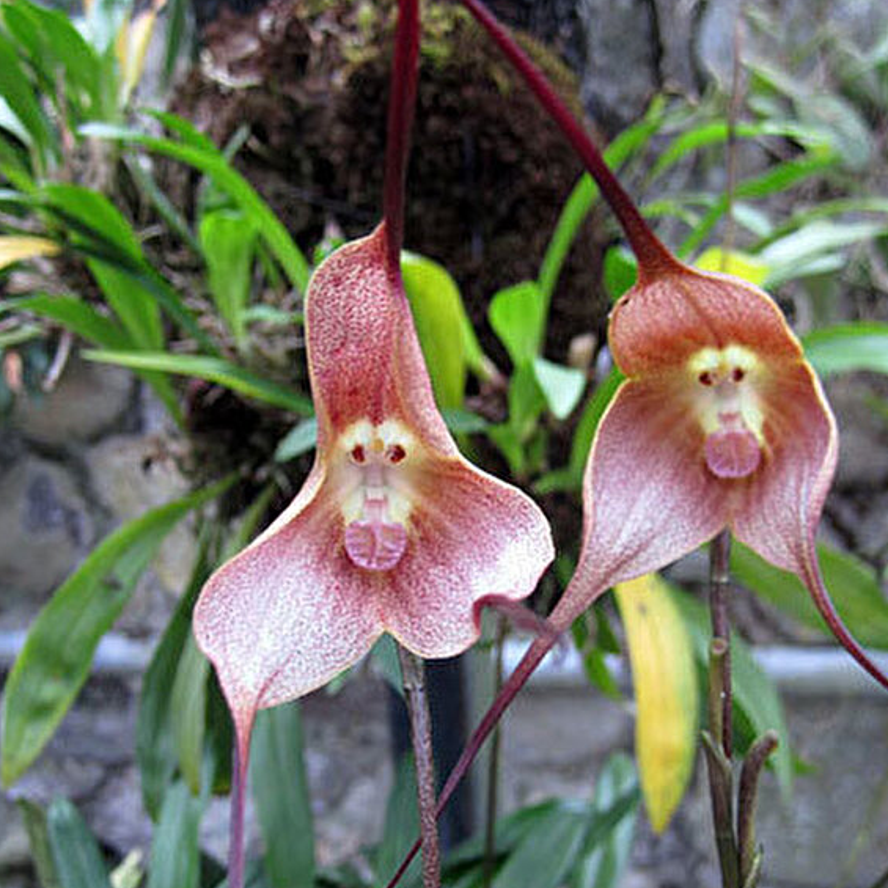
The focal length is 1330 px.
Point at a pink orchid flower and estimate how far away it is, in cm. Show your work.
Pixel: (368, 513)
Opposite edges: (245, 739), (382, 225)
Span in pixels = √((382 - 245)² + (739 - 225)²) = 532 px
Real span ≈ 6.3 cm
Distance from the camera = focal length · real span / span in pixels = 1330 · 6.3 / 532 = 15.8 cm
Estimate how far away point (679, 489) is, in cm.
17.0
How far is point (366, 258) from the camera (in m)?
0.154
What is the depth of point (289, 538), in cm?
16.0
